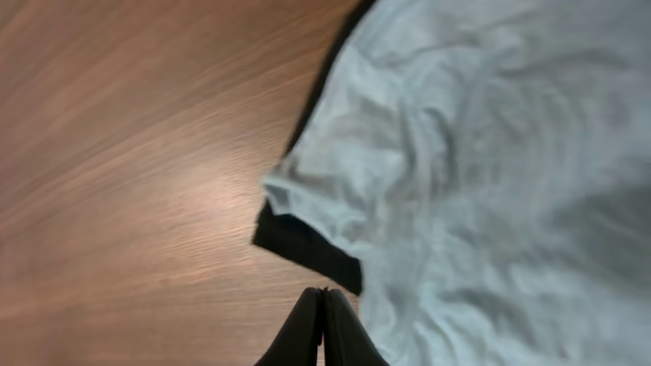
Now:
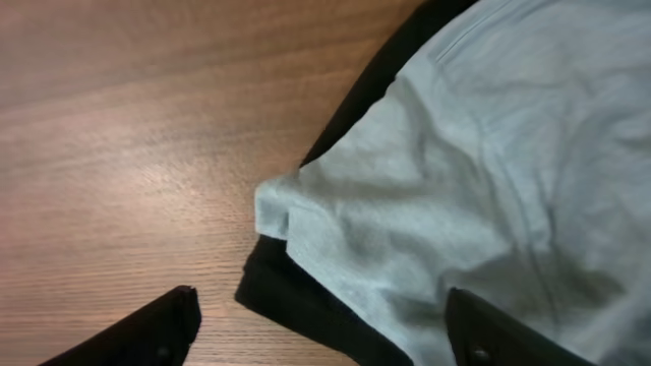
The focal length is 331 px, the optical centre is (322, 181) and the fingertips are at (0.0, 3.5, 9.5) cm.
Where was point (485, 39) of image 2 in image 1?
[393, 23]
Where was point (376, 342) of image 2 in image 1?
[337, 259]
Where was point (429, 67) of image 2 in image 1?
[356, 53]
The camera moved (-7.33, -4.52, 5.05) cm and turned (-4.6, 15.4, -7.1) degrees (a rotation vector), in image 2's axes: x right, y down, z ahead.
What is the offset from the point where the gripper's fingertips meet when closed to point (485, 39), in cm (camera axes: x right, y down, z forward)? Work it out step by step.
Match in image 1: (393, 23)
Lens distortion: small
Corrected for the turn = (393, 23) rotated by (4.6, -15.4, 7.1) degrees = (325, -1)
Parallax in x = 325 - 485 = -160 px
Pixels from centre = 325 - 322 = 3 px
Depth = (focal length * move right - pixels from centre * move ahead) / parallax = (331 * (-7.33) - 3 * 5.05) / (-160) = (-2426.23 - 15.15) / (-160) = -2441.38 / (-160) = 15.3 cm
Right of the camera ~ 7.6 cm
Down from the camera ~ -6.7 cm
From the fingertips = (right, down, depth) - fingertips = (7.6, -6.7, 15.3) - (0.0, 3.5, 9.5) = (7.6, -10.2, 5.8) cm
Is that point where the fingertips would close? no
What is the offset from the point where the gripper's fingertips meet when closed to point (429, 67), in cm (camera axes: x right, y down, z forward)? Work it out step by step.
Match in image 1: (356, 53)
Lens distortion: small
Corrected for the turn = (356, 53) rotated by (4.6, -15.4, 7.1) degrees = (284, 21)
Parallax in x = 284 - 429 = -145 px
Pixels from centre = 284 - 322 = -38 px
Depth = (focal length * move right - pixels from centre * move ahead) / parallax = (331 * (-7.33) - (-38) * 5.05) / (-145) = (-2426.23 - (-191.9)) / (-145) = -2234.33 / (-145) = 15.4 cm
Right of the camera = (x - centre x) * depth / focal length = (429 - 322) * 15.4 / 331 = 5.0 cm
Down from the camera = (y - centre y) * depth / focal length = (67 - 181) * 15.4 / 331 = -5.3 cm
From the fingertips = (right, down, depth) - fingertips = (5.0, -5.3, 15.4) - (0.0, 3.5, 9.5) = (5.0, -8.8, 5.9) cm
Is that point where the fingertips would close? no
